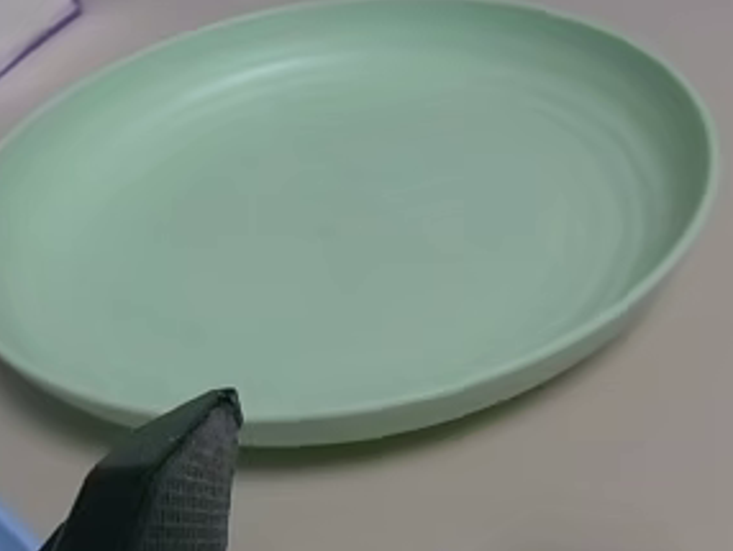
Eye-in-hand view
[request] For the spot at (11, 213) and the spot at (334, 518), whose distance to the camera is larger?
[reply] The farther one is the spot at (11, 213).
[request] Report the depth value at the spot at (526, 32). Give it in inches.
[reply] I'd say 12.5 in.
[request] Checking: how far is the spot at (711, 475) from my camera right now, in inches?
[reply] 7.7 in from the camera.
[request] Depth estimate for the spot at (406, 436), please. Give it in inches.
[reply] Roughly 8.4 in from the viewpoint.
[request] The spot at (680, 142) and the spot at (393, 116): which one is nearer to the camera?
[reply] I'd say the spot at (680, 142).
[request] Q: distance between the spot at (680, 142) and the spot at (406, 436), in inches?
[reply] Roughly 4.4 in in a straight line.
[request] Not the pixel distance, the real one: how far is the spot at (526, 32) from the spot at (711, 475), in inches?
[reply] That's roughly 6.6 in.
